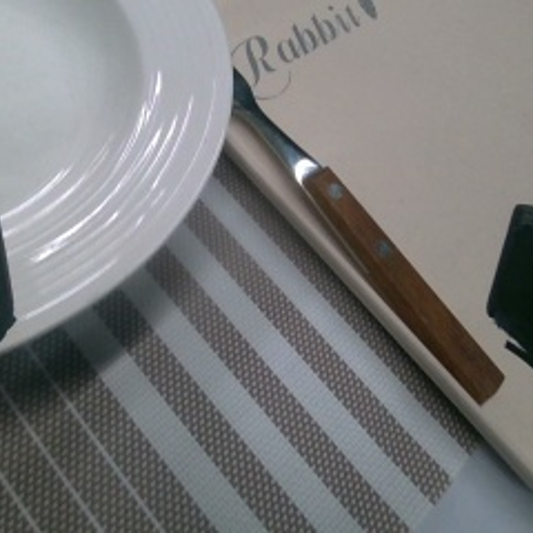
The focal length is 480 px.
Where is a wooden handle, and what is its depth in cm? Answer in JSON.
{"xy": [394, 278], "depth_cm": 16.9}
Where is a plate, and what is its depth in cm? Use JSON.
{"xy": [34, 105], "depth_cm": 17.9}
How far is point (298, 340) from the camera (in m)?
0.17
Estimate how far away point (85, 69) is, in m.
0.18
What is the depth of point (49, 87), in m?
0.18
